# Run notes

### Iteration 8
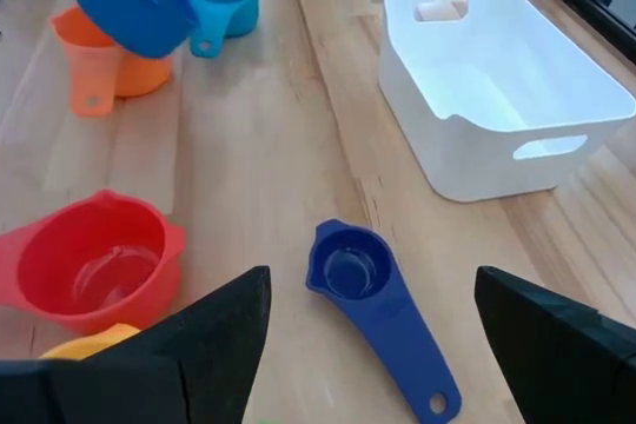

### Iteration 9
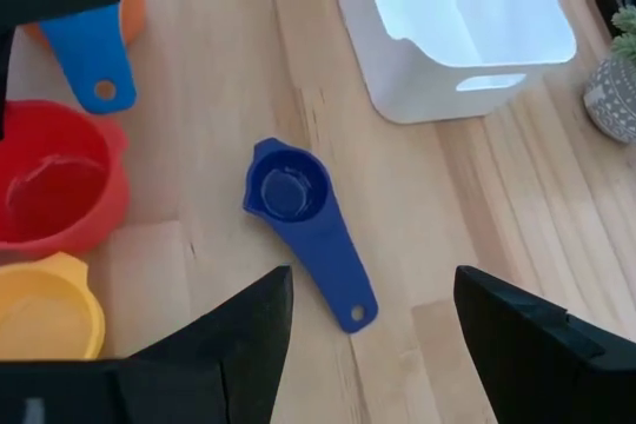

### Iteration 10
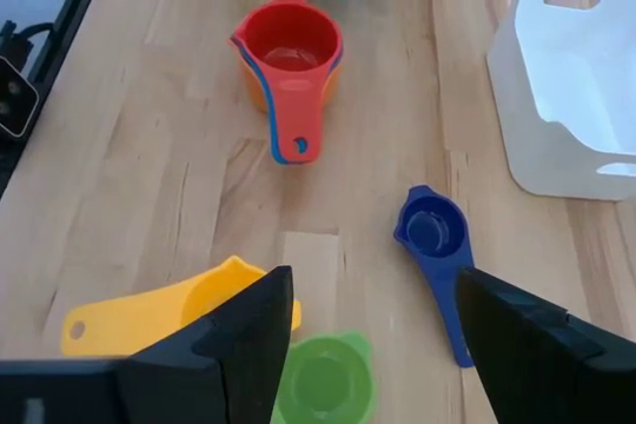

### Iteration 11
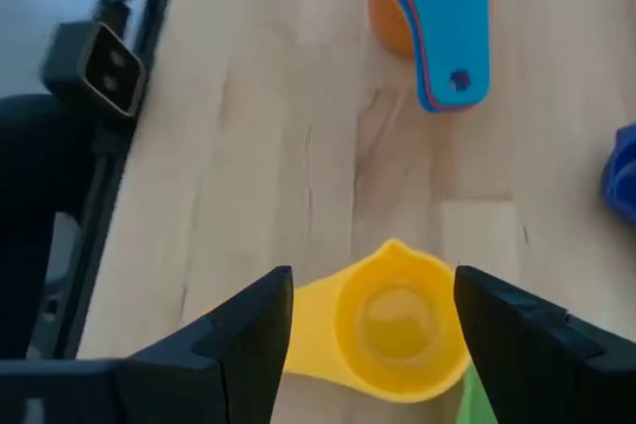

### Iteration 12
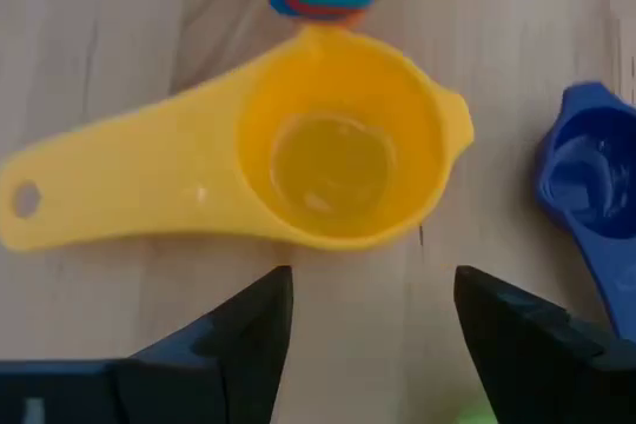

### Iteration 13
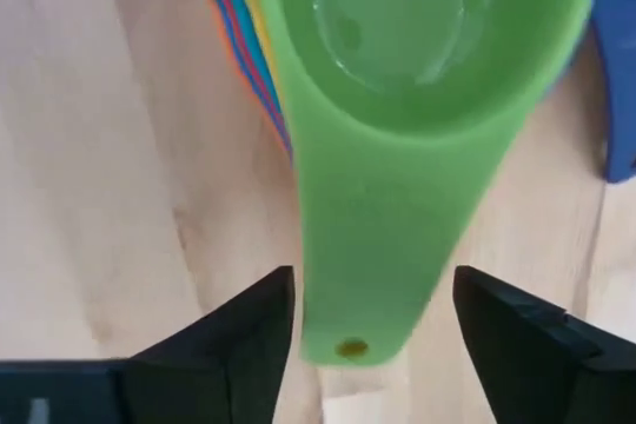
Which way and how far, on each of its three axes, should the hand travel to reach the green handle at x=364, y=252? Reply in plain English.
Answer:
You'd move 0.5 centimetres left, 1.3 centimetres up and 0.9 centimetres back.
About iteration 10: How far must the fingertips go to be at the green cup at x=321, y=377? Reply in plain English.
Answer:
Something like 15.6 centimetres.
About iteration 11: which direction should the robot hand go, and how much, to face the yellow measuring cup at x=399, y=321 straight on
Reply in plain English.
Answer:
You'd go 1.8 centimetres right and 6.7 centimetres down.
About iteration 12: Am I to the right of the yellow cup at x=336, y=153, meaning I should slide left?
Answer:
Yep.
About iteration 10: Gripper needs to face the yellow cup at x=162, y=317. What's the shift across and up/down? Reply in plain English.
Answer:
Go 11.9 centimetres left and 8.1 centimetres down.
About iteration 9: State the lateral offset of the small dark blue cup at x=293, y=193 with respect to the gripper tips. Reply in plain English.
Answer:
Close to 4.5 centimetres left.
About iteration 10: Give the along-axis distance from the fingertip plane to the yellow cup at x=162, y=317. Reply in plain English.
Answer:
Estimated 9.4 centimetres.
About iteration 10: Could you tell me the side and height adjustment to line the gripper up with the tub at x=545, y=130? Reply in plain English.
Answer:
14.6 centimetres right and 1.3 centimetres up, then it's aligned.
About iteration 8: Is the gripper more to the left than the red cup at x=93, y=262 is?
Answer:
Nope.
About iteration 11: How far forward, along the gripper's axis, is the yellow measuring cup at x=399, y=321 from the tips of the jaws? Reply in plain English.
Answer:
7.2 centimetres in the pointing direction.
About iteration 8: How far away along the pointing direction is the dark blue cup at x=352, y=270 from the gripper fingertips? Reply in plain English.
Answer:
Roughly 12.9 centimetres ahead of the tips.
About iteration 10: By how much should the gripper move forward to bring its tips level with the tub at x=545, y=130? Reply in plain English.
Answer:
About 20.3 centimetres.
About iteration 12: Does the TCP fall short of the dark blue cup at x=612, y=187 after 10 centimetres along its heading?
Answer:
Nope.
